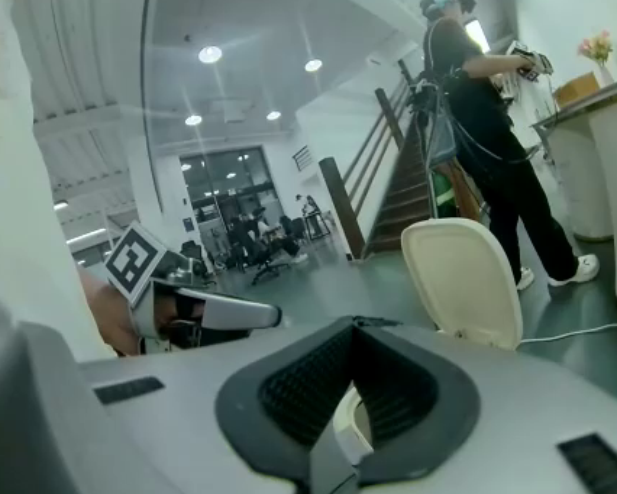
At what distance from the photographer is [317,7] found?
3.17m

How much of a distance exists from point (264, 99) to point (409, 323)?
6934 mm

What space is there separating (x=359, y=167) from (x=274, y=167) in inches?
165.16

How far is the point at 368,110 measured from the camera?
11.086ft

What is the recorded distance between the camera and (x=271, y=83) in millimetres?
5189

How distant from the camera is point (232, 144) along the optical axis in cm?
678.3

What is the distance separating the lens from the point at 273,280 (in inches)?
141.82

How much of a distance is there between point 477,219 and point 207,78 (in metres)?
6.49

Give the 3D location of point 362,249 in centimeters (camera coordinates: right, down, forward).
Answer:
(67.0, 4.6, 267.9)

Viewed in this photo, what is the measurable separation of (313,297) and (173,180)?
22.738 ft

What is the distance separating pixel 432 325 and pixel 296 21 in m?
6.10

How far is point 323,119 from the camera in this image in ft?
9.03

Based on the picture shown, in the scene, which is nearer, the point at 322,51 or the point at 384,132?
the point at 384,132

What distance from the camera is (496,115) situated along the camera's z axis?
1.787 feet

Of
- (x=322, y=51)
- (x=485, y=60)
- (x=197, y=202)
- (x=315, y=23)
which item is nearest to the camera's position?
(x=485, y=60)

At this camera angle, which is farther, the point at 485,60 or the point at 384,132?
the point at 384,132

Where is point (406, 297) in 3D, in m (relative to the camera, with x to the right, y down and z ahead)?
(0.639, 0.358, 1.374)

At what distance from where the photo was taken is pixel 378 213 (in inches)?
115.74

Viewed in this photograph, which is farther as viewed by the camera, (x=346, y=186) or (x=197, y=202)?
(x=197, y=202)

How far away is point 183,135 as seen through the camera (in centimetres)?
626.3

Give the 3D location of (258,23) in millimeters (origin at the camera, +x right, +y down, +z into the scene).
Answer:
(-1384, -4768, 3382)

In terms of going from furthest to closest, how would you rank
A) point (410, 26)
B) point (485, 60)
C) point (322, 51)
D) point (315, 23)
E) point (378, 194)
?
1. point (322, 51)
2. point (315, 23)
3. point (378, 194)
4. point (410, 26)
5. point (485, 60)

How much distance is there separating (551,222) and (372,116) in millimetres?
3666
